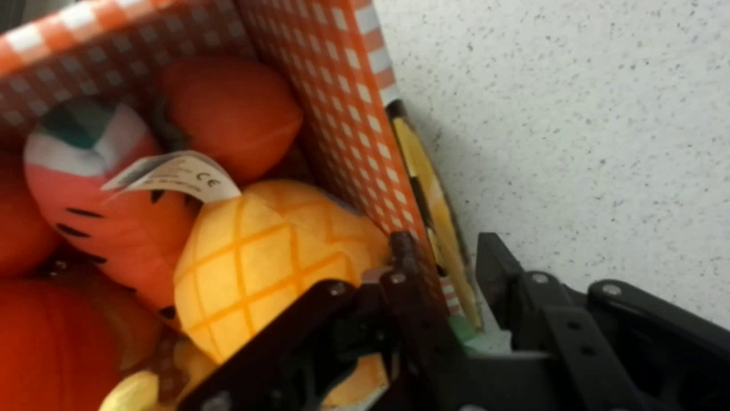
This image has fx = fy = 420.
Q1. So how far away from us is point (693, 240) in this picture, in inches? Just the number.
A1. 7.0

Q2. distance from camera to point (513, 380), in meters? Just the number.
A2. 0.089

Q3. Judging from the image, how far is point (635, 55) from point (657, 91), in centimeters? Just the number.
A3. 1.7

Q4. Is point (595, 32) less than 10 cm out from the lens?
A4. no

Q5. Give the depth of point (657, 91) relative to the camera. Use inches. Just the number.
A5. 6.6

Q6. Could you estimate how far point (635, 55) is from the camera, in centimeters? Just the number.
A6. 16.7

